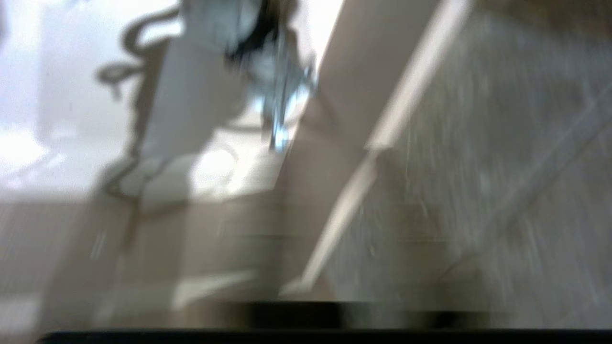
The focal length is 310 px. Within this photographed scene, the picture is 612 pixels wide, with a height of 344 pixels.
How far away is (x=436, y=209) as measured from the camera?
317 mm

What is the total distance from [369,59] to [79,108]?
0.230m

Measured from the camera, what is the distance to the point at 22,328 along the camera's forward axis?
0.227 metres

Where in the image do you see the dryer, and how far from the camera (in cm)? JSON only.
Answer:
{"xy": [257, 42], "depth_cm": 25.5}

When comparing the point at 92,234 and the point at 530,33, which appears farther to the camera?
the point at 92,234

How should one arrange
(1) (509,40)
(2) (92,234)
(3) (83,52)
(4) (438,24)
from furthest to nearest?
(2) (92,234) > (1) (509,40) > (3) (83,52) > (4) (438,24)

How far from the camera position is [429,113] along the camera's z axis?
326mm

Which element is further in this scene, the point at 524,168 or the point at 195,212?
the point at 195,212

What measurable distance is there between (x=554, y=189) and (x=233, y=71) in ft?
0.871

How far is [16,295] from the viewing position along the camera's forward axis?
0.790 ft

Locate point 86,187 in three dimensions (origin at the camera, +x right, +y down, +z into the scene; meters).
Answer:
(-0.217, 0.015, 0.302)

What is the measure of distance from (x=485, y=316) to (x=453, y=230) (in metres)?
0.077

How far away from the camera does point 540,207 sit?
0.232m

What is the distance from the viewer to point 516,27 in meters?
0.248

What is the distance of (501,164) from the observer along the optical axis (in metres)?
0.259

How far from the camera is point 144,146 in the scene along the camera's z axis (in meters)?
0.262

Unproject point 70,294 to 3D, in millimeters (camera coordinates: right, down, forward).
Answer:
(-195, 101, 252)

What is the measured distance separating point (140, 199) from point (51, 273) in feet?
0.322
